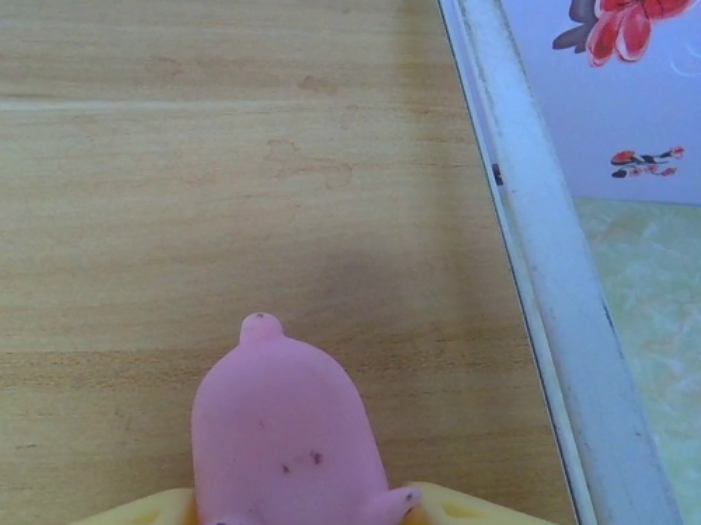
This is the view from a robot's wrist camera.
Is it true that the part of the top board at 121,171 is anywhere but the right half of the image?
yes
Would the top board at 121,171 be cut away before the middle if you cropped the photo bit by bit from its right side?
no
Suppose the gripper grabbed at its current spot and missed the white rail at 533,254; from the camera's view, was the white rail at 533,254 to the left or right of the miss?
right
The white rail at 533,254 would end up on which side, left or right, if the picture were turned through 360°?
right
